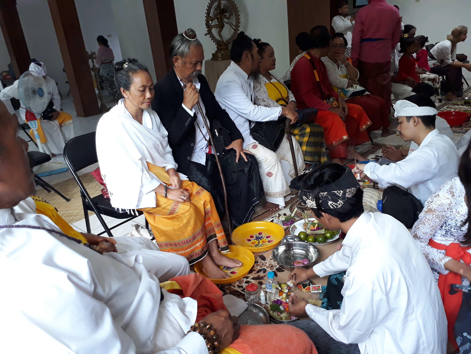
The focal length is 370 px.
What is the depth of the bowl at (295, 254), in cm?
212.2
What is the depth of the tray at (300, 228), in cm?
241.9
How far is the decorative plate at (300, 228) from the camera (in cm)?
241.9
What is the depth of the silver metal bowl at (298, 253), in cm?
212.2
